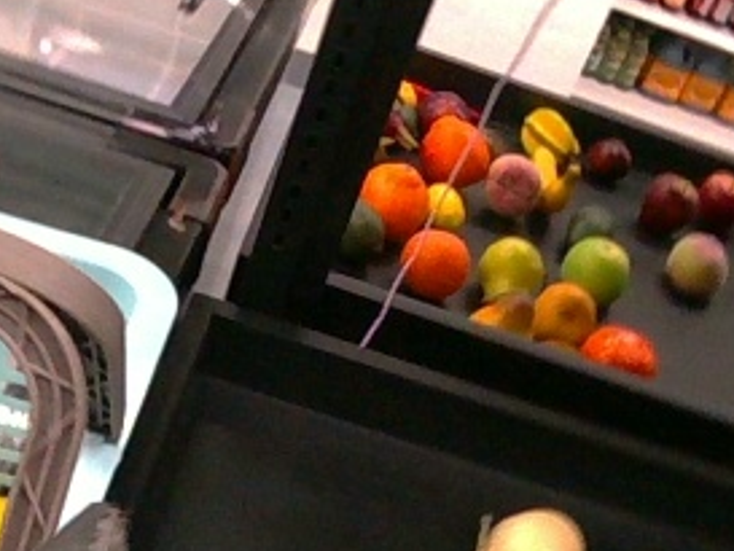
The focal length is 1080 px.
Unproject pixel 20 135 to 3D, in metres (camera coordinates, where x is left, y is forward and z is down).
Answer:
(0.300, 0.931, -0.121)

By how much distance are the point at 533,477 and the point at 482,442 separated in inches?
2.45

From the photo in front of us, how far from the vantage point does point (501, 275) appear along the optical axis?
1.242 m

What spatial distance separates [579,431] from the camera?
991 millimetres

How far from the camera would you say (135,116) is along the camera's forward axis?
3.358 feet

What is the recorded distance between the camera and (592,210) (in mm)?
1461

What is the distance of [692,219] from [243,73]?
0.745m

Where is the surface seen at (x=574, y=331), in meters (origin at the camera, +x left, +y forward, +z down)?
(-0.230, 1.195, 0.063)

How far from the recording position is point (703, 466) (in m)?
1.010

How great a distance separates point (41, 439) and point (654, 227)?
1423 mm

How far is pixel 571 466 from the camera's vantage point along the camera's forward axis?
3.284 feet

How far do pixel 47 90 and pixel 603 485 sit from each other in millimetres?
642

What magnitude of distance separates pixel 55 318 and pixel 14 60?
831 mm

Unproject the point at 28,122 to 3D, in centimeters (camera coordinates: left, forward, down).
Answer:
(30.1, 95.6, -13.6)

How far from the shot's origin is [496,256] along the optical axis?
4.136 ft

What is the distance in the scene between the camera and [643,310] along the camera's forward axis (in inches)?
55.06

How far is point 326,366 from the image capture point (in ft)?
3.194

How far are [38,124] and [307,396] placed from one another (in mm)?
343
